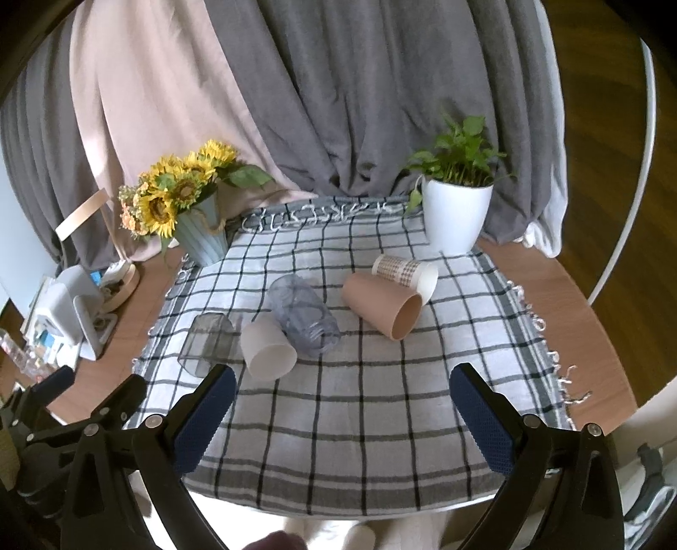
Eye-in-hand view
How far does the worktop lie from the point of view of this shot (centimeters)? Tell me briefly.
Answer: Roughly 40.3 centimetres.
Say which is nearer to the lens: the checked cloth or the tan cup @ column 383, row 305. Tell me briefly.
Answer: The checked cloth.
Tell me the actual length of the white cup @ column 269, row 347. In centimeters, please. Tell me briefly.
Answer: around 8.8 centimetres
